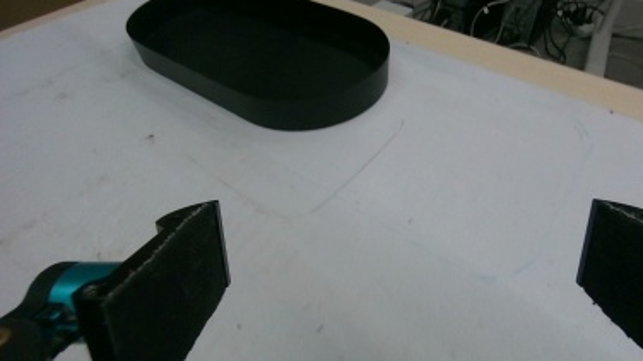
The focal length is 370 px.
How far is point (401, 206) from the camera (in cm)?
24.8
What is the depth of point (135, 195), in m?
0.264
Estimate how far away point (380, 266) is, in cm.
22.1
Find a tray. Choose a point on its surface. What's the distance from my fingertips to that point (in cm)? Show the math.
Where the fingertips would meet: pixel (391, 221), depth ≈ 11.2 cm
Tray: pixel (281, 57), depth ≈ 37.5 cm
Forward = object depth − fingertip depth = 37.5 − 11.2 = 26.3 cm
Right of the fingertips ≈ -9.0 cm
Down from the fingertips ≈ -15.0 cm
Distance = √(forward² + right² + down²) = √(26.3² + (-9.0)² + (-15.0)²) = 31.6 cm
